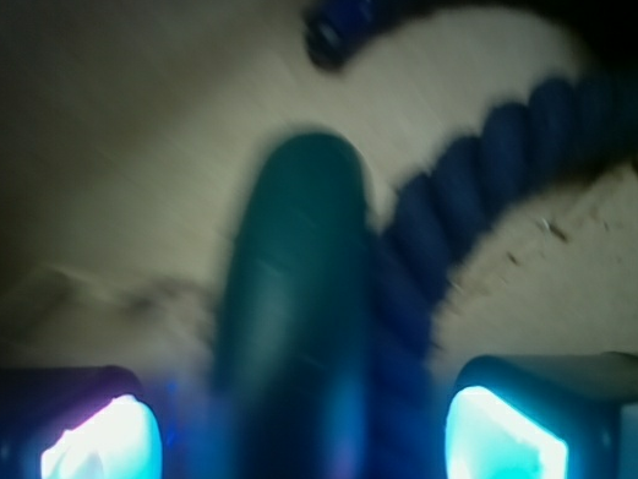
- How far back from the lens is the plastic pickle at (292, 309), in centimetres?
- 5.6 centimetres
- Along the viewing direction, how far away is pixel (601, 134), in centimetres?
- 7.8 centimetres
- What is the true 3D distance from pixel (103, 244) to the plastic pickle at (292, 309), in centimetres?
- 4.6 centimetres
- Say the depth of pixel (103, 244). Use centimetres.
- 7.7 centimetres
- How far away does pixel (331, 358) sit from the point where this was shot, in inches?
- 2.2 inches
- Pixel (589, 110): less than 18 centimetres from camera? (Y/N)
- Y
